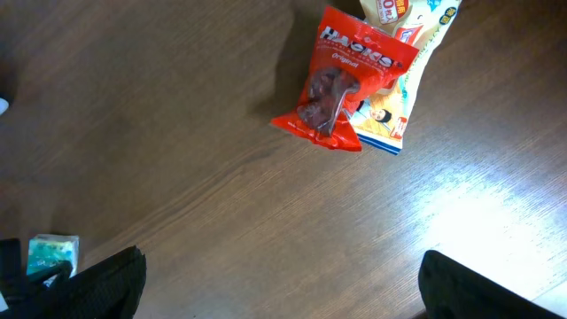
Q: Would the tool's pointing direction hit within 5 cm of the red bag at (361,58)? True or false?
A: false
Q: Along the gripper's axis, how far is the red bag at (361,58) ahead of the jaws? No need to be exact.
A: approx. 26 cm
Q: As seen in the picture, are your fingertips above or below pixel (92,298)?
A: above
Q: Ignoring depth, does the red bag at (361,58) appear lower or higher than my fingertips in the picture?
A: higher
